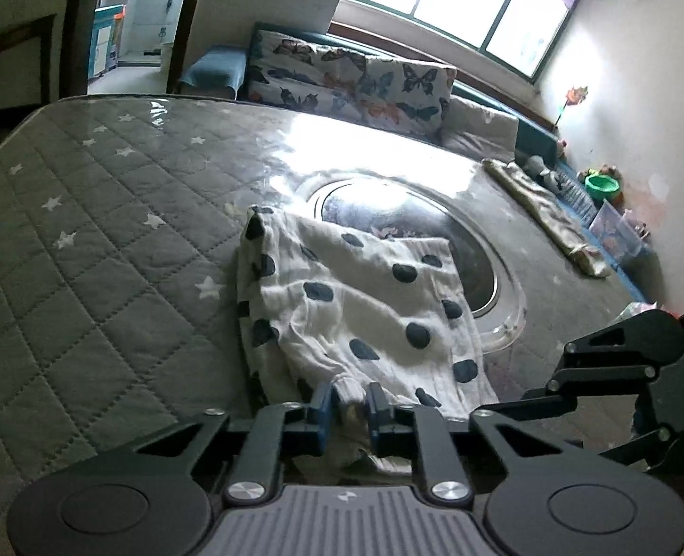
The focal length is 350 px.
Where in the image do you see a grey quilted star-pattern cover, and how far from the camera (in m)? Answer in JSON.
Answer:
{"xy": [88, 256], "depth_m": 0.236}

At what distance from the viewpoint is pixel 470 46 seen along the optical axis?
2.402 meters

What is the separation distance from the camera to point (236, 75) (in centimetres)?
120.1

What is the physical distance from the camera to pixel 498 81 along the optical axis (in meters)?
2.519

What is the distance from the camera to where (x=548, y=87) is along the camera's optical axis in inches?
97.82

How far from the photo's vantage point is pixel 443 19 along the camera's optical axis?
2254 mm

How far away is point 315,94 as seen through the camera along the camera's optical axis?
62.47 inches

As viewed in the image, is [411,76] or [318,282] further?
[411,76]

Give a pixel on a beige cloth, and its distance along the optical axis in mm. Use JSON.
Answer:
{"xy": [545, 214], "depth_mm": 636}

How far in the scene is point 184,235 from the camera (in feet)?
0.945

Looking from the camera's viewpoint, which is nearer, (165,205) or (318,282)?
(318,282)

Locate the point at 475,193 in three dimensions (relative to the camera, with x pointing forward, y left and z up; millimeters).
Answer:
(600, -243, 159)

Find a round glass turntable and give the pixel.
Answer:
(474, 265)

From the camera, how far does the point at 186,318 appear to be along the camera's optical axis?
0.231m

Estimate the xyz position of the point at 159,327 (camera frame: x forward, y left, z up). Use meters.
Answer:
(0.218, 0.126, -0.032)

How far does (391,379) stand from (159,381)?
144 millimetres

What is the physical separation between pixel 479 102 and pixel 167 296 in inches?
94.83

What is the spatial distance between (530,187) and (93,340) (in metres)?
0.856

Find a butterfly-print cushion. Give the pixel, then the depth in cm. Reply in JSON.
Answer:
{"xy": [347, 87], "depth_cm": 168.9}

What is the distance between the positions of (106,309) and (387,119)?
187.5cm
